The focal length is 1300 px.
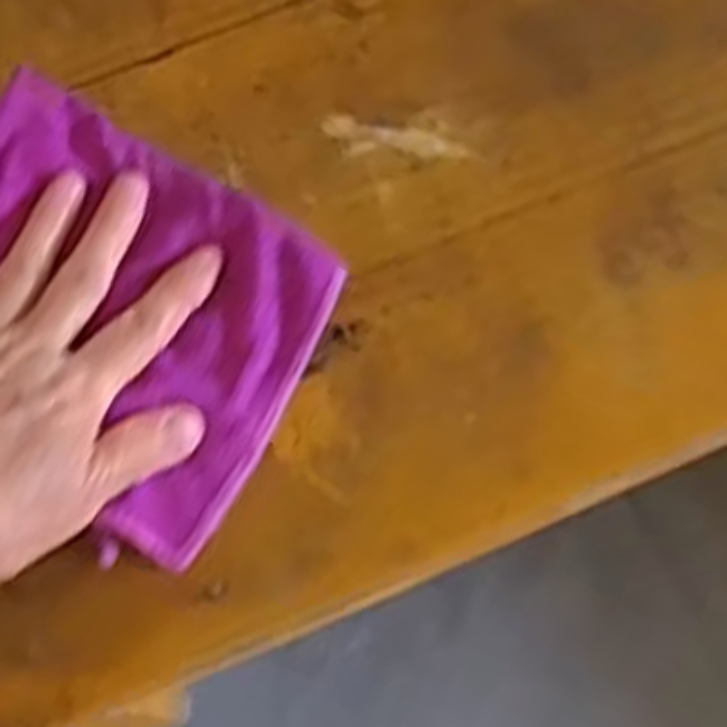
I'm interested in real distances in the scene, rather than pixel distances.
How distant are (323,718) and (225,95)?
2.349ft

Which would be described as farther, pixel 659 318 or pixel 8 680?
pixel 659 318

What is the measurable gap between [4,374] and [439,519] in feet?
0.52

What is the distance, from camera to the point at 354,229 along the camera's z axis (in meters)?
0.50

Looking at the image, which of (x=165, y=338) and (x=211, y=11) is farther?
(x=211, y=11)

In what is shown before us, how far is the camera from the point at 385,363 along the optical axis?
0.48 m

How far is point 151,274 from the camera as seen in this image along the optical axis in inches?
18.80

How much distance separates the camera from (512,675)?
3.615ft

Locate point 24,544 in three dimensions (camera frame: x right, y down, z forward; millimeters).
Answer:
(-110, 59, 419)

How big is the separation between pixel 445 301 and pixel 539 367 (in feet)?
0.14

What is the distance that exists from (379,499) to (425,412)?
3.6cm

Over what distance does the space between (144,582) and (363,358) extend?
11.3 cm

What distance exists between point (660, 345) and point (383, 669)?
0.68 metres

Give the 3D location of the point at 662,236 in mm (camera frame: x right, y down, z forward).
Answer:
(113, -49, 502)

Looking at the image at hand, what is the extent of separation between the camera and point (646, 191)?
50.8 cm

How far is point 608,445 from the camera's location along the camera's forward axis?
1.574 ft

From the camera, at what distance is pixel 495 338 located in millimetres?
487

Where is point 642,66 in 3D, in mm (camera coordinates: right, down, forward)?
(110, -118, 520)

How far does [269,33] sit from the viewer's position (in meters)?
0.52

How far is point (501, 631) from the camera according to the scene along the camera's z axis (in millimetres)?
1104
